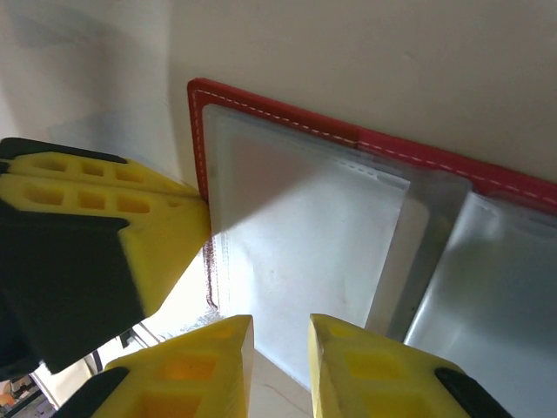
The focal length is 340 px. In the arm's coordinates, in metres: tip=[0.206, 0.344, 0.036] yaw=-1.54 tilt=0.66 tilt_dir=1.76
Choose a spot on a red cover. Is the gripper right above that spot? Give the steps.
Red cover: at (490, 178)
Going straight down, the gripper lands at: (320, 289)
Offset right in the picture ~ 0.034 m
Offset up in the picture ~ 0.049 m
Picture right, in the arm's axes = (cos(yaw), sin(yaw)) = (cos(-1.54), sin(-1.54)) = (0.031, -1.000)
Picture up, in the arm's axes = (-sin(yaw), cos(yaw)) = (1.000, 0.031)
Move = offset right * picture right + offset up * picture up = 0.034 * (0.031, -1.000) + 0.049 * (1.000, 0.031) = (0.050, -0.032) m
New position = tip + move = (0.206, 0.344) + (0.050, -0.032) = (0.256, 0.312) m
Distance to move = sqrt(0.050**2 + (-0.032)**2) = 0.059 m
Lined up (within 0.02 m)? 0.059 >= 0.02, so no
